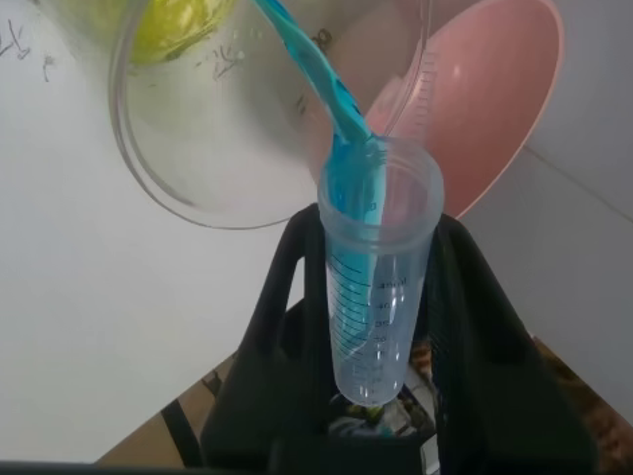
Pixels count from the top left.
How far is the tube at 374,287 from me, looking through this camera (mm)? Depth: 118 mm.
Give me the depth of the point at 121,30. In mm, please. Approximately 169 mm.
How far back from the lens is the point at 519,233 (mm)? I'd say 503 mm.
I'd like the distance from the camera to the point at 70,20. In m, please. 0.158 m, roughly.
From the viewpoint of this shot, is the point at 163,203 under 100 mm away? no
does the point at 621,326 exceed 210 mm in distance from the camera yes
